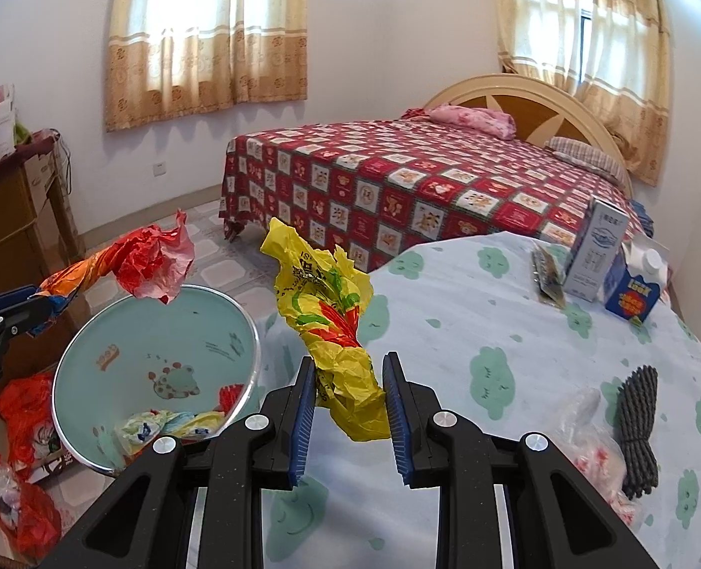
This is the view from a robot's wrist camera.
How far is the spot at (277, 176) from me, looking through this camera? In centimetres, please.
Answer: 108.8 cm.
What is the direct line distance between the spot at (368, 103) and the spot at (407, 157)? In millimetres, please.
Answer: 2347 mm.
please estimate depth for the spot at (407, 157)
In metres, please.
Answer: 0.840 m.
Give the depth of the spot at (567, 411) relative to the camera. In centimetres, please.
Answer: 17.5 cm.
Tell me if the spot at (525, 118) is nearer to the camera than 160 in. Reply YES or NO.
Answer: YES.
